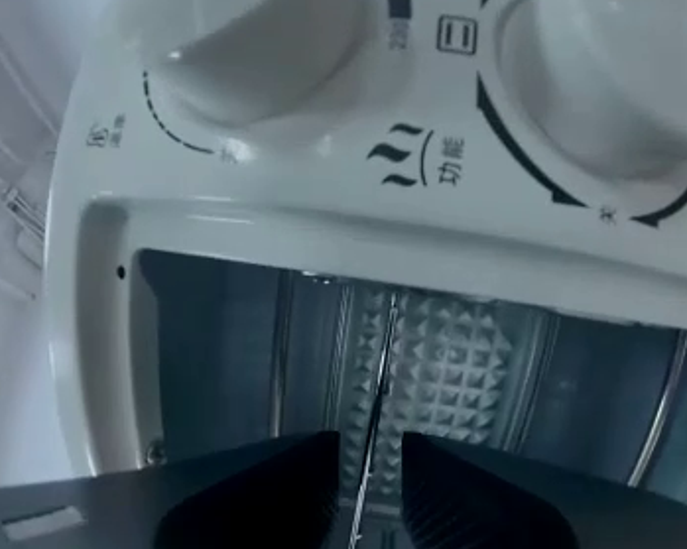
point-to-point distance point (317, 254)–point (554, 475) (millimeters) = 75
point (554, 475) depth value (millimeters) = 52
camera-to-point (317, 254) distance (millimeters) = 52
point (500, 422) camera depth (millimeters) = 271
